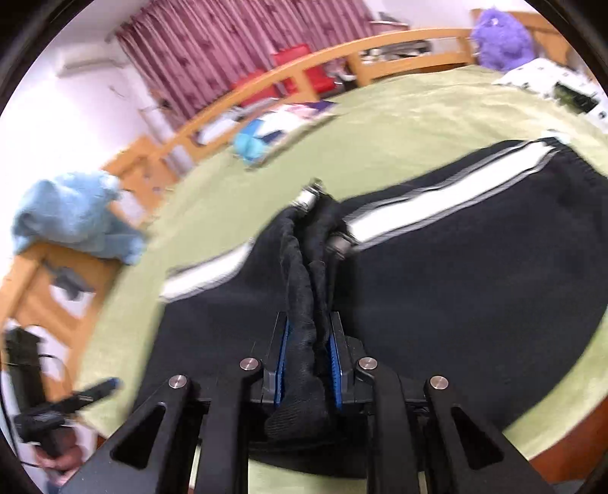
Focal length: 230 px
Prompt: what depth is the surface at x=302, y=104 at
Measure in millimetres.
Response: 656 mm

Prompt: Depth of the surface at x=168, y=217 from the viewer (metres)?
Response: 0.774 m

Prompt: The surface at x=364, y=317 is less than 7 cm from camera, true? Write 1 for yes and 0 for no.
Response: 0

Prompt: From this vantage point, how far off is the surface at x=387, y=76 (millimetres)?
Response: 827 mm

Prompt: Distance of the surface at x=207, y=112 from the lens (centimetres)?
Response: 89.4 cm

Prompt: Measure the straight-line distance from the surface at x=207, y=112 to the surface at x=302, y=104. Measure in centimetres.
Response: 55.9 cm

